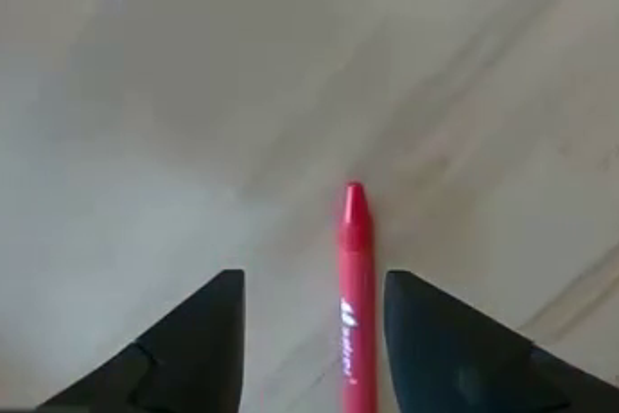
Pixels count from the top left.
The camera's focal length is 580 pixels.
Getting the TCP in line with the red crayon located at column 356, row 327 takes 0 inches right and 1 inch down.
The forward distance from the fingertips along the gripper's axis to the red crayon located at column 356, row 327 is 1 inch.
